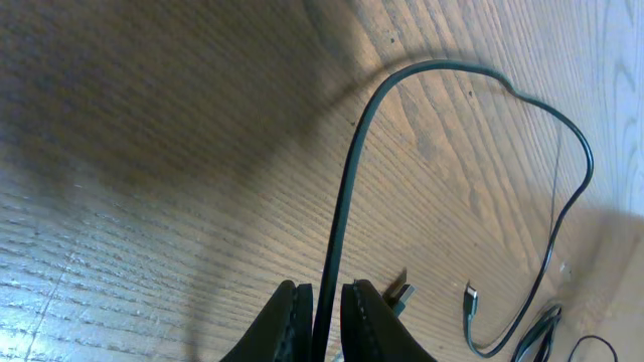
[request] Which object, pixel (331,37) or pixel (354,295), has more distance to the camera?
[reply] Pixel (331,37)
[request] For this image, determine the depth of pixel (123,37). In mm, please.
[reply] 92 mm
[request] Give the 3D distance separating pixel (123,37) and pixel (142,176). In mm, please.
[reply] 41 mm
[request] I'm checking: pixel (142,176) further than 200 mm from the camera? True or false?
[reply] False
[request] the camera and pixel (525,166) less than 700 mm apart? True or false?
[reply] True
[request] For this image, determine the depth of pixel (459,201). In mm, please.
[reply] 229 mm
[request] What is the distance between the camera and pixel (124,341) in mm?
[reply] 115 mm
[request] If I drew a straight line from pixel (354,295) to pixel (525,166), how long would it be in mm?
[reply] 262 mm
